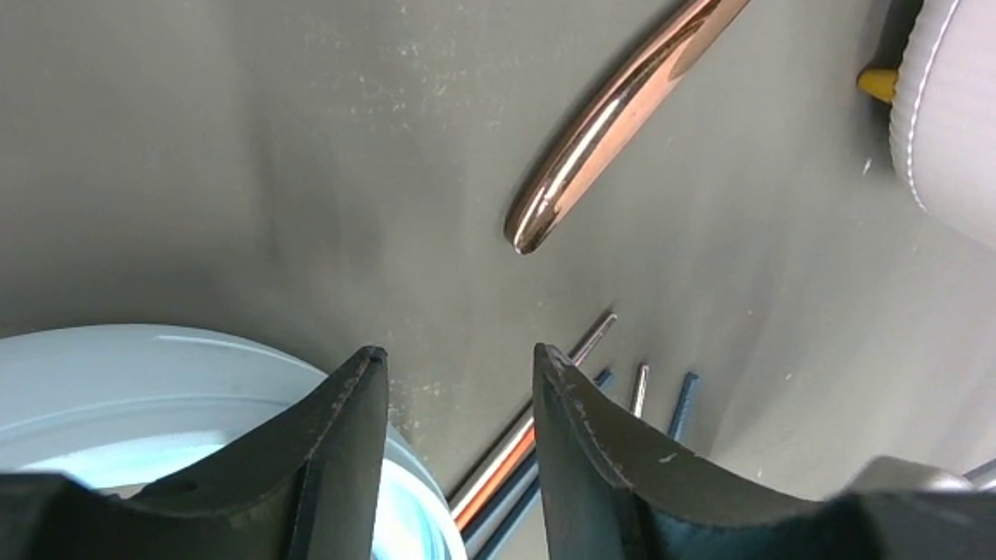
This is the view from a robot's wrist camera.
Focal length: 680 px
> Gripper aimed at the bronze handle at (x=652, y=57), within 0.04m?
no
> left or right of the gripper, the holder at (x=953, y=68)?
right
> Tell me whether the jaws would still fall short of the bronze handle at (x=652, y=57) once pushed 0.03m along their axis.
yes
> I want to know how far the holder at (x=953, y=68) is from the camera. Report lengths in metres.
0.189m
